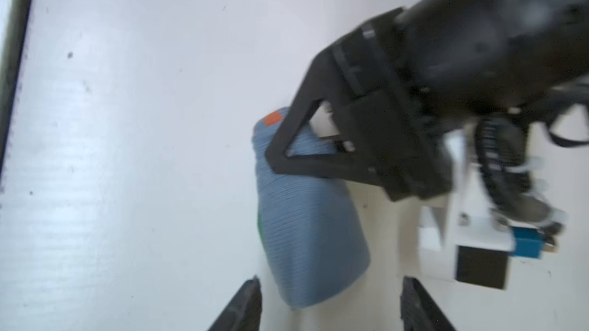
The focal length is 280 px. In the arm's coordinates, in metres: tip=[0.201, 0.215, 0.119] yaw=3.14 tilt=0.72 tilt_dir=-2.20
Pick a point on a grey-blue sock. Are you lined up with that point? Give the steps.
Grey-blue sock: at (311, 239)
Where the gripper would land, going straight down: (265, 239)
Gap right in the picture ≈ 0.021 m
Gap up in the picture ≈ 0.001 m
Picture right, in the arm's axes = (cos(yaw), sin(yaw)) = (cos(3.14), sin(3.14)) = (-1.000, 0.002)
Picture up, in the arm's axes = (-sin(yaw), cos(yaw)) = (-0.002, -1.000)
Move = gap right × picture right + gap up × picture up = 0.021 × (-1.000, 0.002) + 0.001 × (-0.002, -1.000) = (-0.021, -0.001) m
New position = tip + move = (0.201, 0.215) + (-0.021, -0.001) = (0.180, 0.214) m
Distance to move = √((-0.021)² + (-0.001)²) = 0.021 m
Lined up (within 0.02 m)? 0.021 ≥ 0.02, so no
